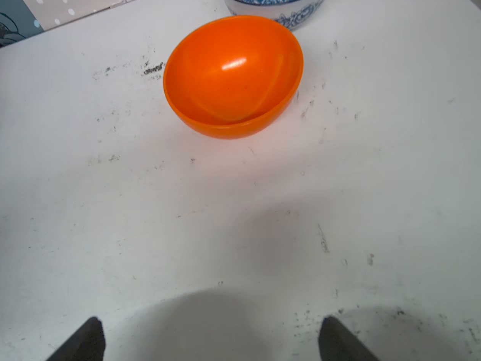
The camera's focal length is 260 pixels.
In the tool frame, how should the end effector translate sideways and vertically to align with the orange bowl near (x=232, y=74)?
17 mm right, 64 mm up.
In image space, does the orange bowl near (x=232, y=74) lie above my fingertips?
Yes.
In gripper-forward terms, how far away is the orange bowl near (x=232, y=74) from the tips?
195 mm.
